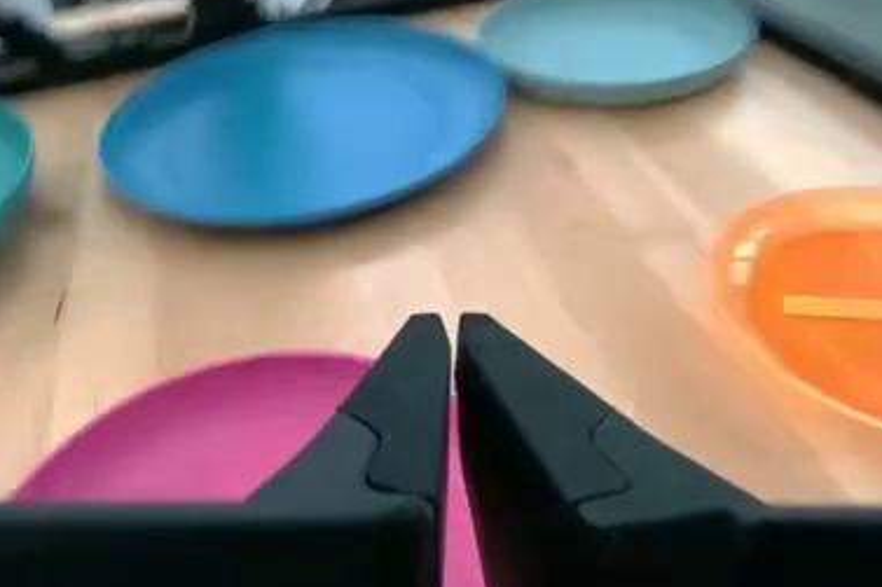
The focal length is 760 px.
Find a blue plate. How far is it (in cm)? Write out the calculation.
Pixel: (312, 118)
Endpoints: (102, 146), (504, 102)
Size in pixels = √((504 - 102)² + (146 - 102)²) = 404 px
Physical size ≈ 25.4 cm
Distance from the camera = focal length · physical size / size in pixels = 760 · 25.4 / 404 = 47.8 cm
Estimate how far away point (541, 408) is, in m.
0.076
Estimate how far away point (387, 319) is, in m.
0.349
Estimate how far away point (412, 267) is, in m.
0.376
